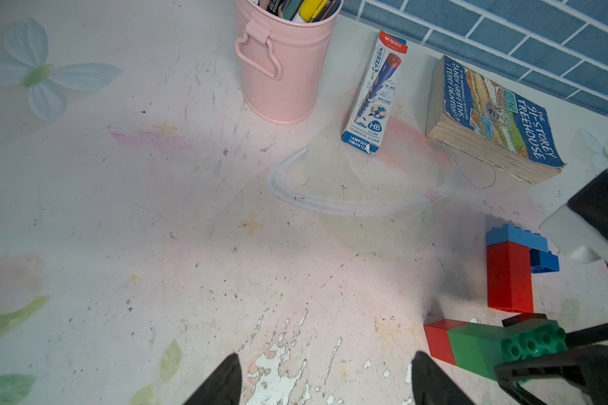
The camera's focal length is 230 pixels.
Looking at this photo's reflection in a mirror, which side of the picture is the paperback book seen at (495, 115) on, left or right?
left
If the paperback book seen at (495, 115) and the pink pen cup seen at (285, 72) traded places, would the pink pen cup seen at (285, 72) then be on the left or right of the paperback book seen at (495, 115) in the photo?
right
